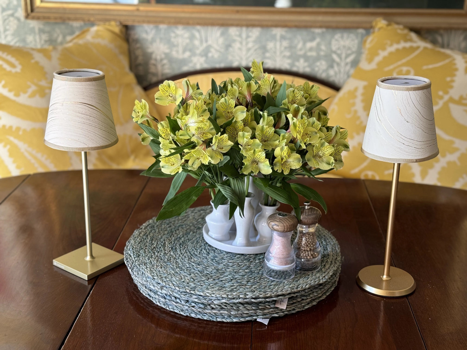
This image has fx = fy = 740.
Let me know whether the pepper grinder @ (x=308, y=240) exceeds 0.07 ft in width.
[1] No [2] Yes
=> 2
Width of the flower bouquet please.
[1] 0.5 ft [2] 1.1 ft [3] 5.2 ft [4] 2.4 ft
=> 2
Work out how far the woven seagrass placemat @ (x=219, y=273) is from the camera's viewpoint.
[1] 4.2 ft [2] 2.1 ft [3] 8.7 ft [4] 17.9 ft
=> 1
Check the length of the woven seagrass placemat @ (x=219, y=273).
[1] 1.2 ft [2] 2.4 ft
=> 1
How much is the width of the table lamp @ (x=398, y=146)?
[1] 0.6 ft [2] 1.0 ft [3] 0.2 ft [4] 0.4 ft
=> 4
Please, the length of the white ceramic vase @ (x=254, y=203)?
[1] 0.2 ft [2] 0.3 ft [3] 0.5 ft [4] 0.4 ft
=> 4
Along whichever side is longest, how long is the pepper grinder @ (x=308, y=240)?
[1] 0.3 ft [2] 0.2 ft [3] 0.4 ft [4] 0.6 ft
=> 3
